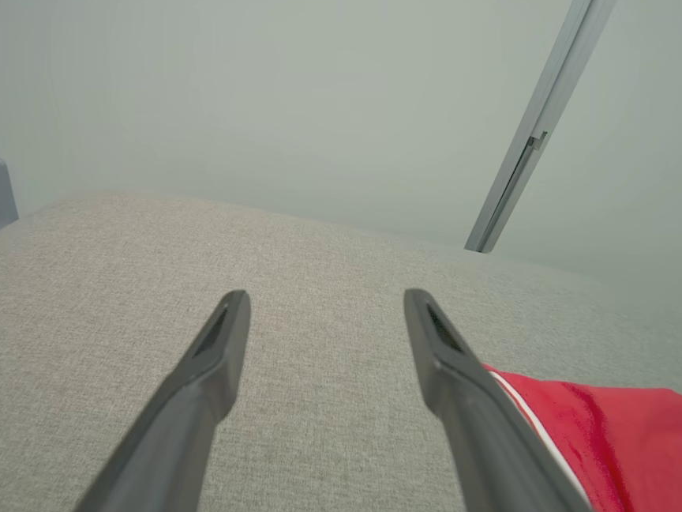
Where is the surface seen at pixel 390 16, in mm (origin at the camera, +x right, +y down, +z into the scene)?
(78, -379, 622)

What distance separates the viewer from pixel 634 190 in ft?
2.513

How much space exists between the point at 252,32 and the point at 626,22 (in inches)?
24.07

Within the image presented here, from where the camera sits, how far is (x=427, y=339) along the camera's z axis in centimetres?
8.2

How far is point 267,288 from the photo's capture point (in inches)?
12.79

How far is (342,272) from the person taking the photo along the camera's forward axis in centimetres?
37.1

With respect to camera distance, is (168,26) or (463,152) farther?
(463,152)

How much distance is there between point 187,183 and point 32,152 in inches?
11.86

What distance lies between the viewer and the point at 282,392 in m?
0.234

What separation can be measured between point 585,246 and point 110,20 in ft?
3.262

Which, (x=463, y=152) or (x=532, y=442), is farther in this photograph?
(x=463, y=152)

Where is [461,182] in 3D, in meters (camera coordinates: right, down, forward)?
(0.234, -0.142, 0.758)

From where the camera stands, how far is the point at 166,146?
0.722 meters

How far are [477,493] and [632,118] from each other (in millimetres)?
869

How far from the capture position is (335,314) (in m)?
0.311

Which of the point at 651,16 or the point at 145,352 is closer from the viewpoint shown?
the point at 145,352

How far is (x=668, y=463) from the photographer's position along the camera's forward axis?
21.5 centimetres
